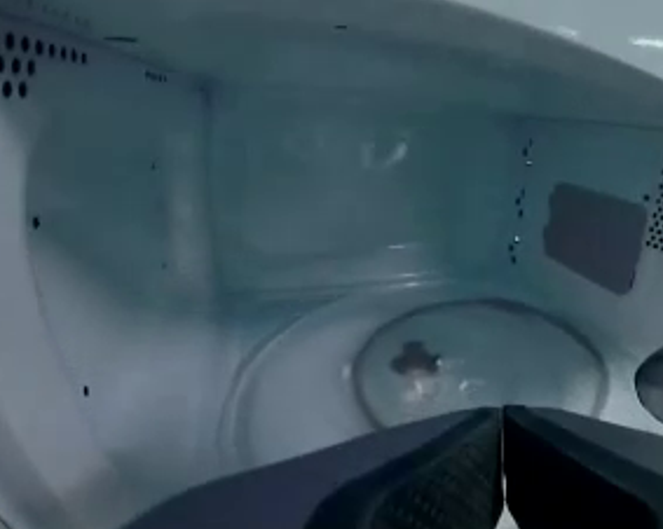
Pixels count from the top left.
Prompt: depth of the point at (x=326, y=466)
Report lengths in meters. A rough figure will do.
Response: 0.08 m

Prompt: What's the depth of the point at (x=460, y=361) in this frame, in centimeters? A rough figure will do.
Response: 23 cm

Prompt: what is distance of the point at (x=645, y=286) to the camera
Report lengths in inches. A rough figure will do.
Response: 7 in

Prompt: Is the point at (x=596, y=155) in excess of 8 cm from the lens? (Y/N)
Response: Y

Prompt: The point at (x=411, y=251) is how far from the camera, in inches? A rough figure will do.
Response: 14 in

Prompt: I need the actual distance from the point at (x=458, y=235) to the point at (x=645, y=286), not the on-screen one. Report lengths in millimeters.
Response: 196 mm

